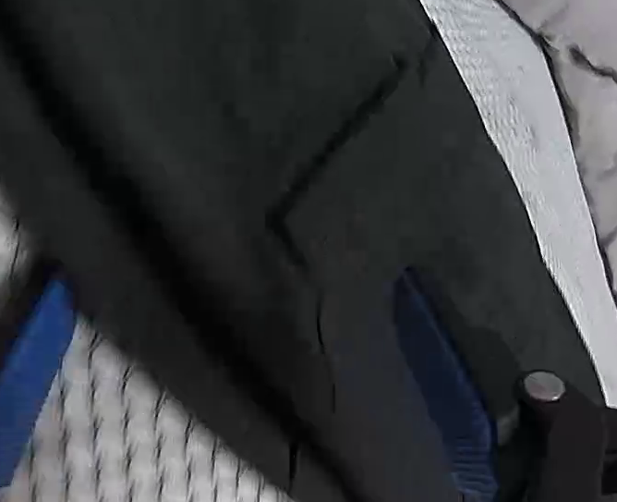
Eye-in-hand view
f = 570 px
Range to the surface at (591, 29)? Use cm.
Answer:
The depth is 47.4 centimeters.
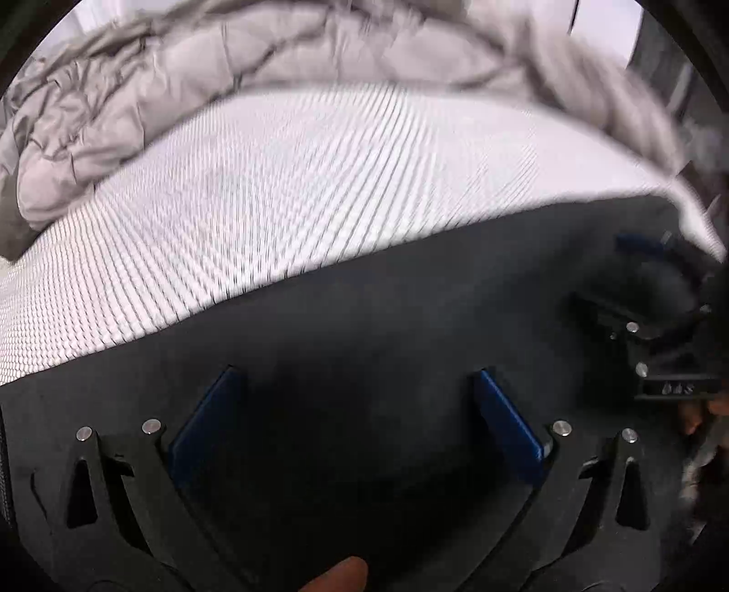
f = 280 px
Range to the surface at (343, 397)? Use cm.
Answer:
The depth is 10.7 centimeters.
